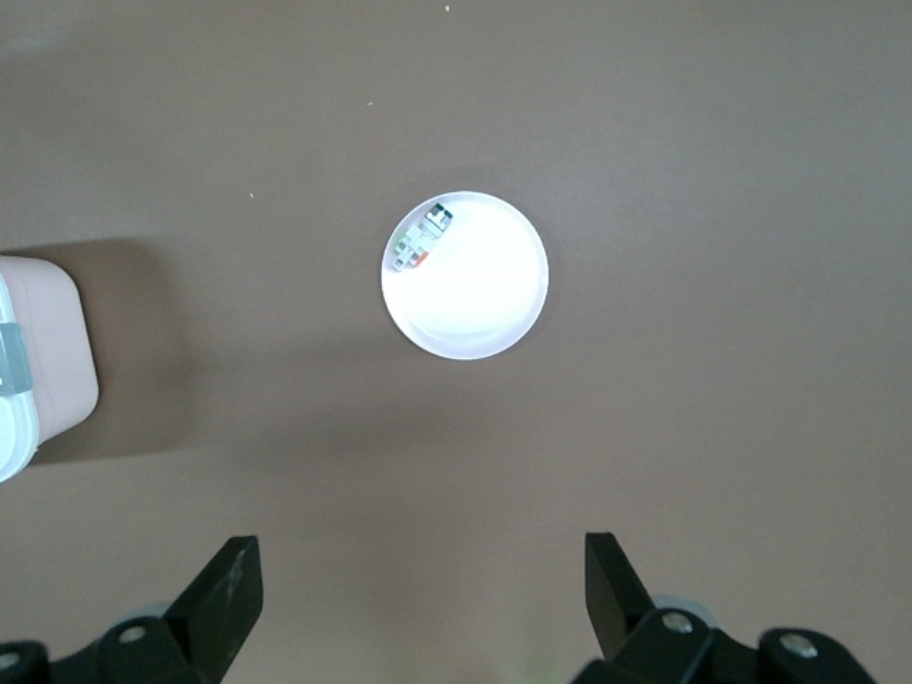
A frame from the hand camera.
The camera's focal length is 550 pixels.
(1) Any idea how wide the plate is? Measure in m.
Solution: 0.184
